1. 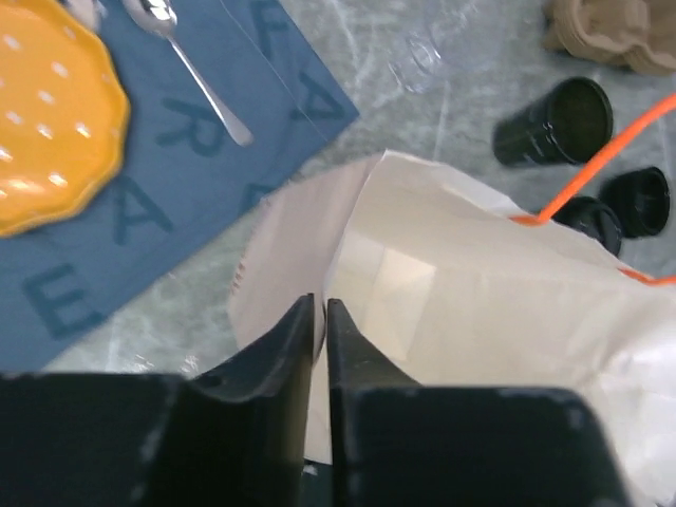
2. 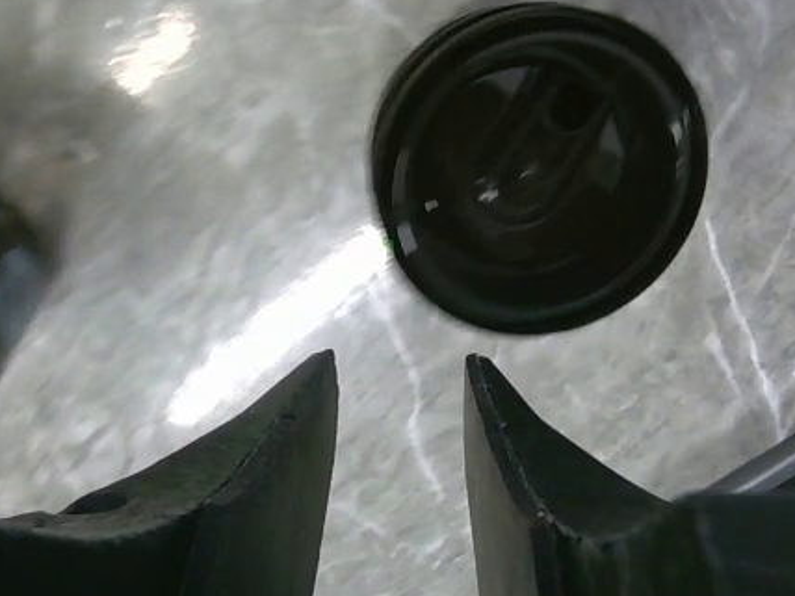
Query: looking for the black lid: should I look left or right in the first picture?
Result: right
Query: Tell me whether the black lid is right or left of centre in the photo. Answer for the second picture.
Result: right
